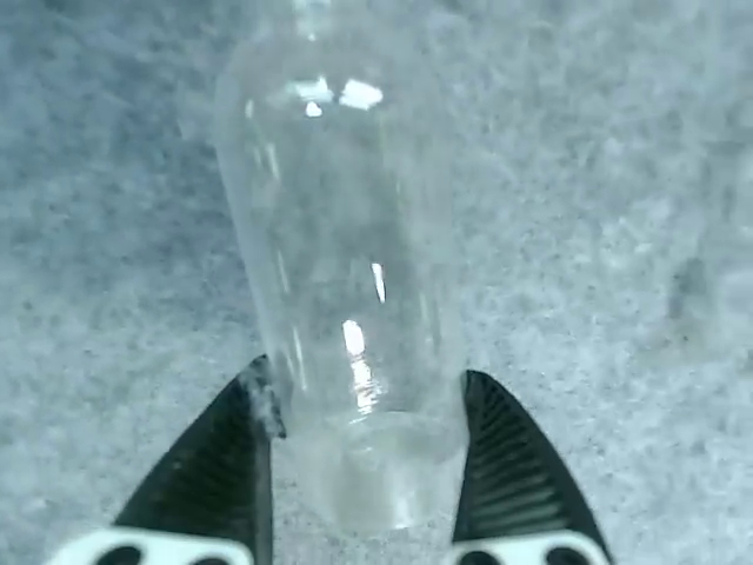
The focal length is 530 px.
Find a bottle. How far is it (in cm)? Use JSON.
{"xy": [331, 153], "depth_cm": 10.6}
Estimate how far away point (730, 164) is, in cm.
12.1
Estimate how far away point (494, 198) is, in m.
0.122
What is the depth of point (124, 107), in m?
0.112
